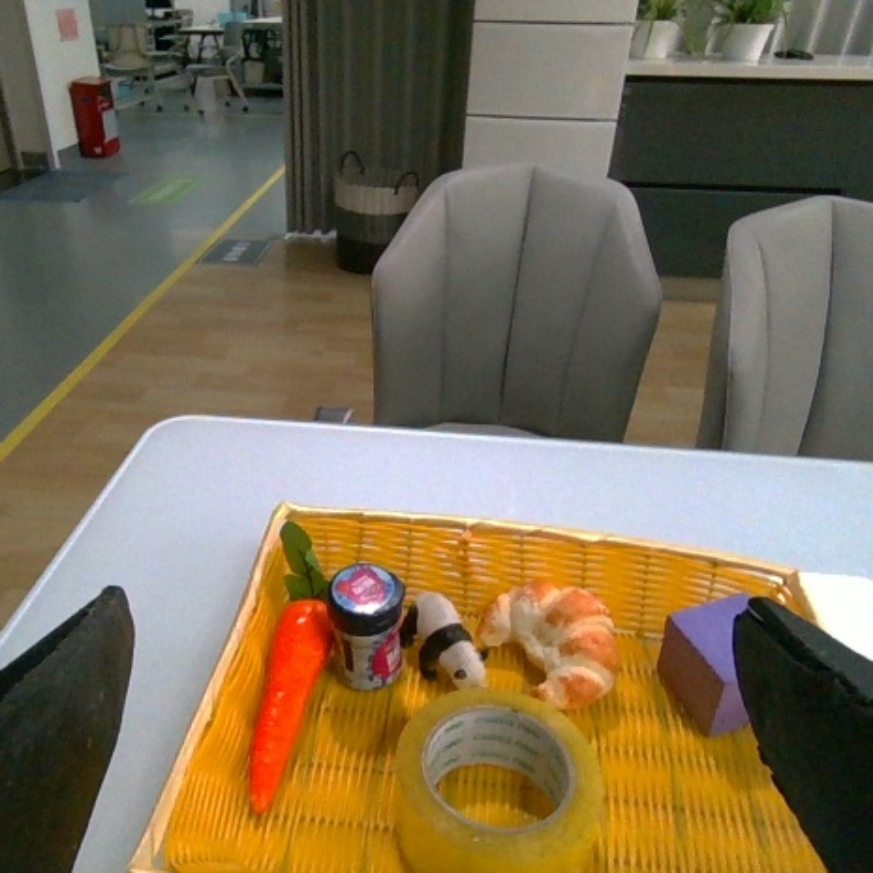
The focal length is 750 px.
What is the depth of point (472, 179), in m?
1.128
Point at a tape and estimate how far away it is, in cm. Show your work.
Pixel: (464, 858)
Edge pixels: (397, 795), (603, 795)
Size in pixels = 603 − 397 = 206 px
Real size ≈ 10.6 cm
Distance = focal length × real size ÷ size in pixels = 750 × 10.6 ÷ 206 = 38.6 cm
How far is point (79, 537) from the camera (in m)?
0.673
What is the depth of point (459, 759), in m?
0.449
